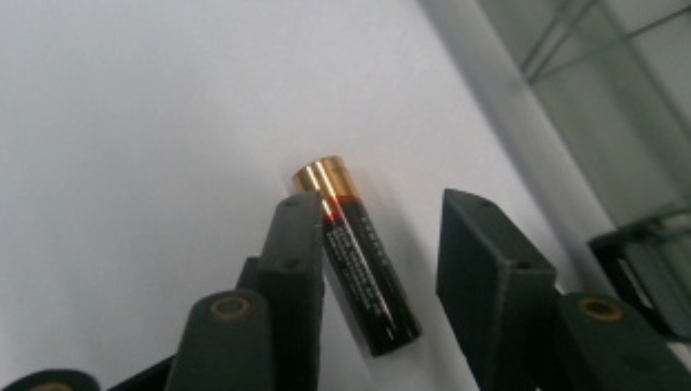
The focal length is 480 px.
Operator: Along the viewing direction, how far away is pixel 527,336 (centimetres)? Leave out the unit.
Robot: 7.2
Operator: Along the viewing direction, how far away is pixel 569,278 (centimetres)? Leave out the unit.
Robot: 12.5
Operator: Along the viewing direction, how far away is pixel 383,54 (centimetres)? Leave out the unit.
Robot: 14.1
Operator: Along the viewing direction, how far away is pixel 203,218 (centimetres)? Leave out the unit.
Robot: 13.1
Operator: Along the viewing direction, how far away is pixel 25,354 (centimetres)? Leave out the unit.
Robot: 12.5
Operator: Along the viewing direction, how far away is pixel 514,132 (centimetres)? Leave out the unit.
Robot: 13.4
